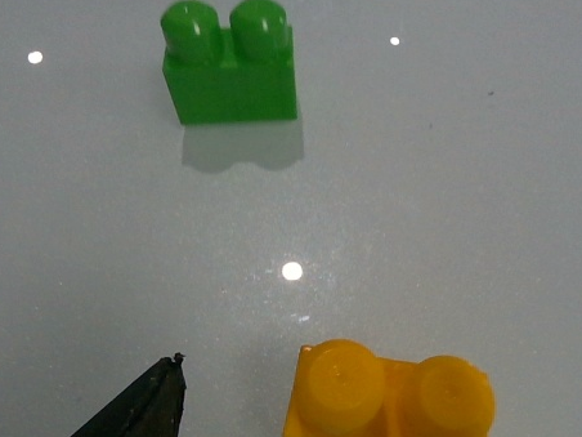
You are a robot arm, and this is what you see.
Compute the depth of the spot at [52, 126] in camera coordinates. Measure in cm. 29.3 centimetres.
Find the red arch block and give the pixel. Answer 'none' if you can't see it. none
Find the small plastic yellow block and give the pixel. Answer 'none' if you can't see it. [388, 411]
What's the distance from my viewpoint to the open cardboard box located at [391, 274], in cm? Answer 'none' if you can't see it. none
